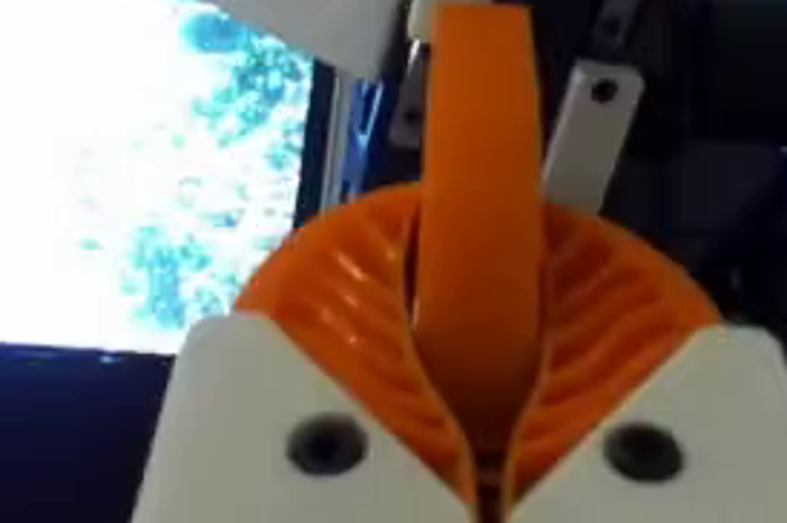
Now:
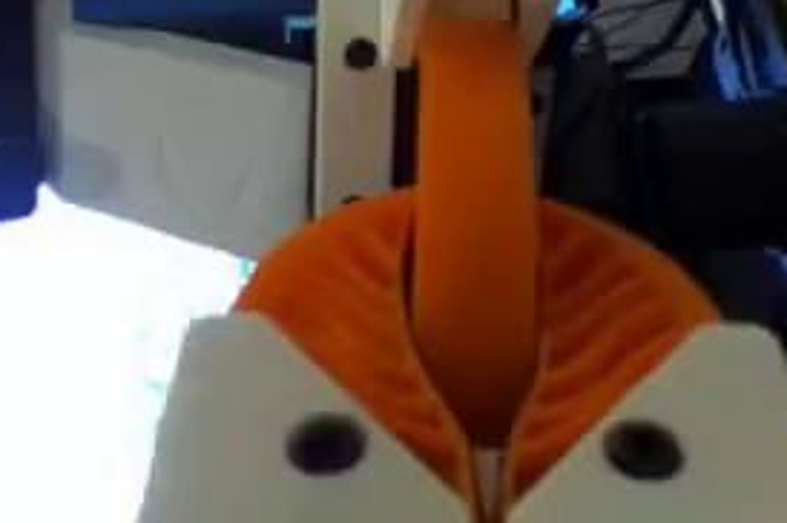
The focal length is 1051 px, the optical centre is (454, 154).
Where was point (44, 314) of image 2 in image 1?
[5, 105]
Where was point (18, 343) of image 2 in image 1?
out of view
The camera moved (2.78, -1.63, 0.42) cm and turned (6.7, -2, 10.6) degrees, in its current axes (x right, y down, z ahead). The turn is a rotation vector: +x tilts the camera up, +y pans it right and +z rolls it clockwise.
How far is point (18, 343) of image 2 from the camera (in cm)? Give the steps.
In image 1: out of view, so can't triangulate
Depth ≈ 252.6 cm
